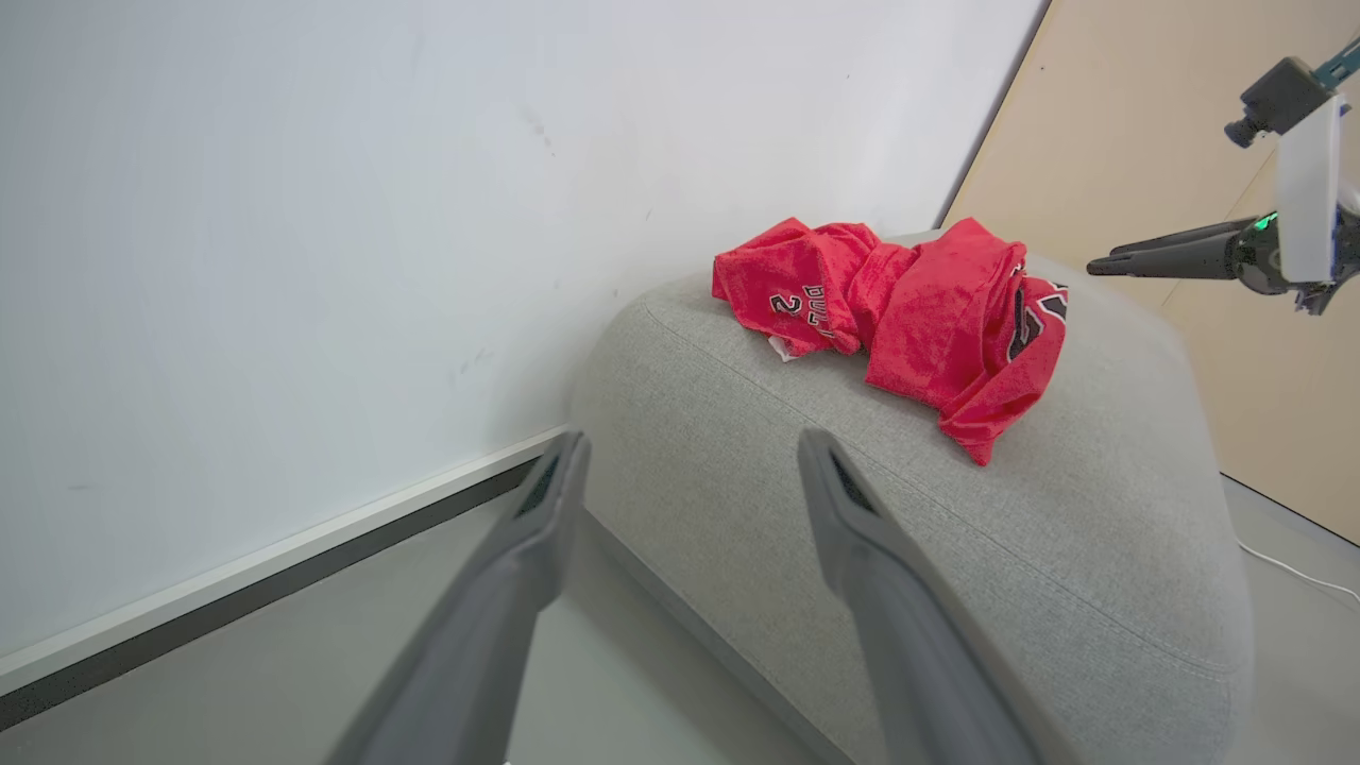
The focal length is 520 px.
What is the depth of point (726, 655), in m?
0.492
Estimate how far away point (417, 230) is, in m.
0.415
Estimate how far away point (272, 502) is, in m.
0.439
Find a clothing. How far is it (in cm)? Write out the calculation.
Location: (956, 320)
Opposite edges: (778, 225), (1048, 381)
Apparent size = sqrt((1048 - 778)**2 + (381 - 225)**2) = 312 px
True size ~ 23.4 cm
Distance from the camera = focal length * true size / apparent size = 520 * 23.4 / 312 = 39.0 cm
